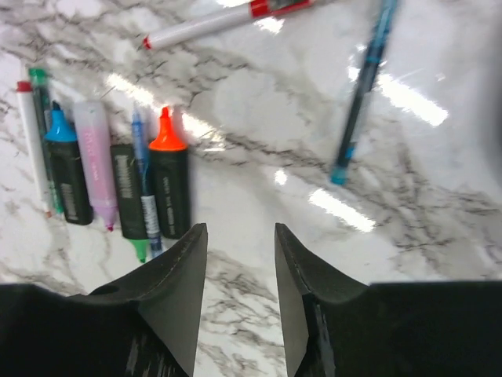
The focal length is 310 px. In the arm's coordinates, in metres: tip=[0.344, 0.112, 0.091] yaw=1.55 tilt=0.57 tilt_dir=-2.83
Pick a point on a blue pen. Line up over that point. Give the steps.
Blue pen: at (356, 121)
Where the gripper would land: (265, 182)
Gap right in the image ~ 0.057 m
Gap up in the image ~ 0.044 m
Image right, in the arm's axes = (cos(yaw), sin(yaw)) = (cos(1.55), sin(1.55)) = (0.021, 1.000)
Image up, in the arm's axes = (-sin(yaw), cos(yaw)) = (-1.000, 0.021)
Move = gap right * image right + gap up * image up = 0.057 * (0.021, 1.000) + 0.044 * (-1.000, 0.021) = (-0.043, 0.058) m
New position = tip + move = (0.344, 0.112) + (-0.043, 0.058) = (0.301, 0.170) m
Length of the move = sqrt((-0.043)**2 + 0.058**2) = 0.072 m
Lined up before moving (within 0.02 m)? 0.072 >= 0.02, so no
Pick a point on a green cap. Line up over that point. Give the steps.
Green cap: at (140, 245)
Where the gripper would land: (265, 182)
Gap right in the image ~ -0.101 m
Gap up in the image ~ -0.054 m
Image right, in the arm's axes = (cos(yaw), sin(yaw)) = (cos(1.55), sin(1.55)) = (0.021, 1.000)
Image up, in the arm's axes = (-sin(yaw), cos(yaw)) = (-1.000, 0.021)
Move = gap right * image right + gap up * image up = -0.101 * (0.021, 1.000) + (-0.054) * (-1.000, 0.021) = (0.052, -0.102) m
New position = tip + move = (0.344, 0.112) + (0.052, -0.102) = (0.396, 0.010) m
Length of the move = sqrt(0.052**2 + (-0.102)**2) = 0.114 m
Lined up before moving (within 0.02 m)? 0.114 >= 0.02, so no
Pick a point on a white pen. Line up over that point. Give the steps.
White pen: at (25, 94)
Where the gripper would land: (265, 182)
Gap right in the image ~ -0.175 m
Gap up in the image ~ 0.062 m
Image right, in the arm's axes = (cos(yaw), sin(yaw)) = (cos(1.55), sin(1.55)) = (0.021, 1.000)
Image up, in the arm's axes = (-sin(yaw), cos(yaw)) = (-1.000, 0.021)
Move = gap right * image right + gap up * image up = -0.175 * (0.021, 1.000) + 0.062 * (-1.000, 0.021) = (-0.066, -0.174) m
New position = tip + move = (0.344, 0.112) + (-0.066, -0.174) = (0.278, -0.062) m
Length of the move = sqrt((-0.066)**2 + (-0.174)**2) = 0.186 m
Lined up before moving (within 0.02 m)? 0.186 >= 0.02, so no
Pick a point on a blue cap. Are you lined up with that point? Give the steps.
Blue cap: at (61, 133)
Where the gripper would land: (265, 182)
Gap right in the image ~ -0.150 m
Gap up in the image ~ 0.035 m
Image right, in the arm's axes = (cos(yaw), sin(yaw)) = (cos(1.55), sin(1.55)) = (0.021, 1.000)
Image up, in the arm's axes = (-sin(yaw), cos(yaw)) = (-1.000, 0.021)
Move = gap right * image right + gap up * image up = -0.150 * (0.021, 1.000) + 0.035 * (-1.000, 0.021) = (-0.038, -0.149) m
New position = tip + move = (0.344, 0.112) + (-0.038, -0.149) = (0.306, -0.037) m
Length of the move = sqrt((-0.038)**2 + (-0.149)**2) = 0.154 m
Lined up (within 0.02 m)? 0.154 >= 0.02, so no
